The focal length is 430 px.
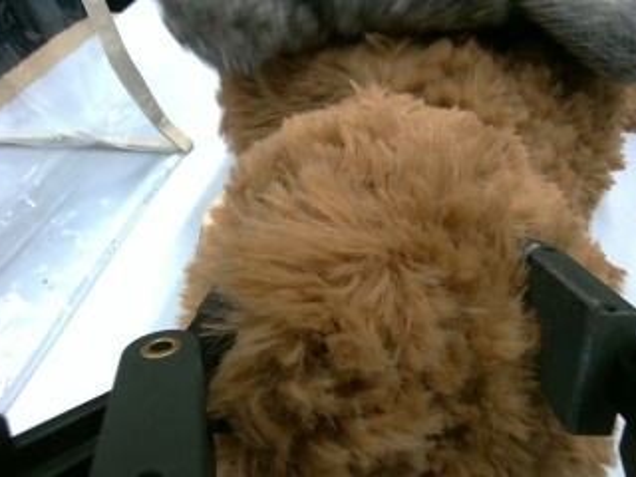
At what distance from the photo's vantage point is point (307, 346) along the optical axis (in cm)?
7.1

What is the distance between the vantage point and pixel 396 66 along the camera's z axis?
0.467 ft

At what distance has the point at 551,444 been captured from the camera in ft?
0.260

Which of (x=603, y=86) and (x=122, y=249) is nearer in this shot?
(x=603, y=86)

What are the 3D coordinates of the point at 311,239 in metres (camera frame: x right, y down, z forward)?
(-0.001, 0.000, 0.080)

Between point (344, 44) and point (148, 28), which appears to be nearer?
point (344, 44)

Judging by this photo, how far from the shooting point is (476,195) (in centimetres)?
8.6

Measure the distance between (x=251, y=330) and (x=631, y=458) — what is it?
6.5 centimetres

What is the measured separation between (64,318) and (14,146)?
18.5 cm

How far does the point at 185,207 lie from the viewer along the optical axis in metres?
0.273

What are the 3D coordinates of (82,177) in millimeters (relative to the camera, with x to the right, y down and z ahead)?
(-160, -42, 309)

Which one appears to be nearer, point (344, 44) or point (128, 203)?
point (344, 44)

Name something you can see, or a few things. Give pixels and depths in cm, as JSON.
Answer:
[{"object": "fluffy brown plush toy", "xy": [382, 247], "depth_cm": 7.9}]

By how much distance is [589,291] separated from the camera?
0.230 feet

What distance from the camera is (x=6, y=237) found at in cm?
28.4

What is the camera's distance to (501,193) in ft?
0.294

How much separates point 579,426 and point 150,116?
11.21 inches

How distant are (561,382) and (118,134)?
32.3cm
